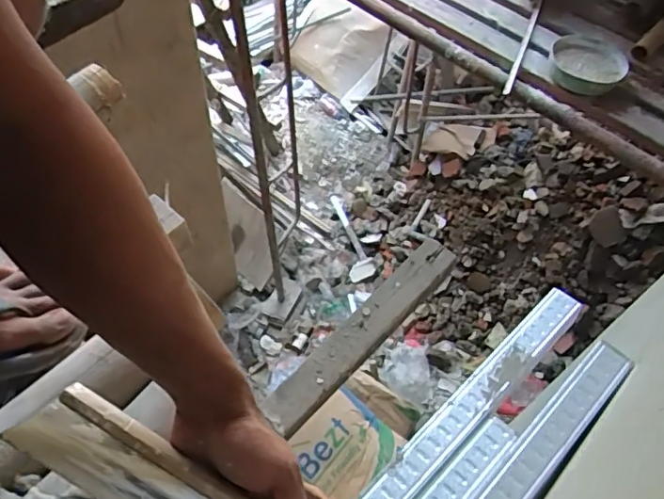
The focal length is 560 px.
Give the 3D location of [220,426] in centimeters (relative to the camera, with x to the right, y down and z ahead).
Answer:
(-7.7, 12.1, 38.4)

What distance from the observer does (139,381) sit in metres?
0.51

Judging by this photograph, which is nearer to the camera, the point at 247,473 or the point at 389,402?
the point at 247,473

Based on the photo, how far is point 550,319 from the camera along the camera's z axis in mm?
599

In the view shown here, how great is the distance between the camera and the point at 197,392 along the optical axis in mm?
374

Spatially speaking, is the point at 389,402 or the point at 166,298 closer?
the point at 166,298

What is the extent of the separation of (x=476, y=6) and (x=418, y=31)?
19.4 centimetres

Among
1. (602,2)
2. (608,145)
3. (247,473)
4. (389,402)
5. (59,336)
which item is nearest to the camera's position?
(247,473)

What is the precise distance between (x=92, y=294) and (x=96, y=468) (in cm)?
9.9

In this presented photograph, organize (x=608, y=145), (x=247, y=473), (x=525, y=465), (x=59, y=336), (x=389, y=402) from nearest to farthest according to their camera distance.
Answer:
(x=247, y=473) → (x=525, y=465) → (x=59, y=336) → (x=608, y=145) → (x=389, y=402)

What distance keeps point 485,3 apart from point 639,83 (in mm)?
457

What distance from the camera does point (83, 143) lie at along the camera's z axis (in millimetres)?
272

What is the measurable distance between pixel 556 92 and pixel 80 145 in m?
1.28

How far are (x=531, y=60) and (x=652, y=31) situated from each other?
1.075 ft

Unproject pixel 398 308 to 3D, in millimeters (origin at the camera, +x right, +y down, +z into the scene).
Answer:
(69, 61, 578)

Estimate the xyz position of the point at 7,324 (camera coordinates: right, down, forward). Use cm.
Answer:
(-30.3, 7.0, 52.0)

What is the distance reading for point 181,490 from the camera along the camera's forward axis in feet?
1.19

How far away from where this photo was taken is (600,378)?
1.704 ft

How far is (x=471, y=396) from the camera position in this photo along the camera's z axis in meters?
0.55

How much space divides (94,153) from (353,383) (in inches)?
85.40

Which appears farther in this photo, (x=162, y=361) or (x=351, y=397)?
(x=351, y=397)

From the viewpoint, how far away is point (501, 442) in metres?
0.53

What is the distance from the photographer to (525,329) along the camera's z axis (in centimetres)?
59.9
